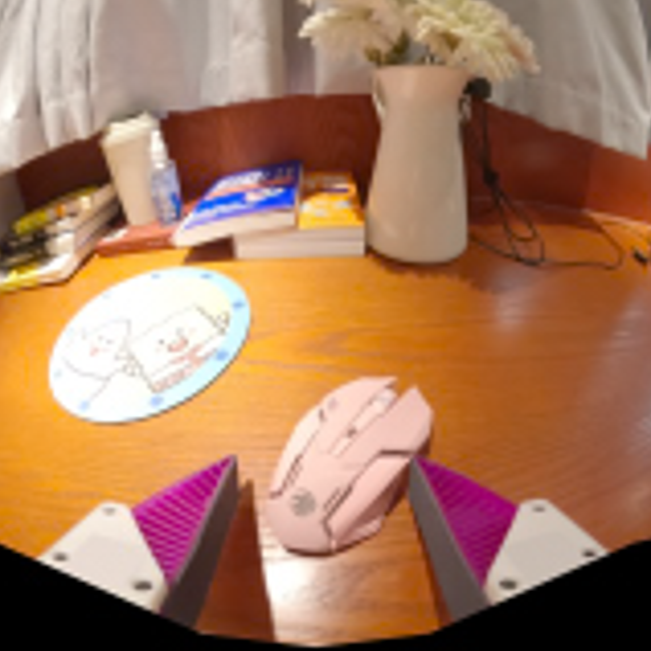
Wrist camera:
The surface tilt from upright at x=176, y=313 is 90 degrees.
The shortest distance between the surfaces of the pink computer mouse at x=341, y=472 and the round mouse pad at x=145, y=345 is 10.1cm.
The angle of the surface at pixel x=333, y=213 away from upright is 88 degrees.
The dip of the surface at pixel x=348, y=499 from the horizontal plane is 34 degrees.
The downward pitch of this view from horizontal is 40 degrees.
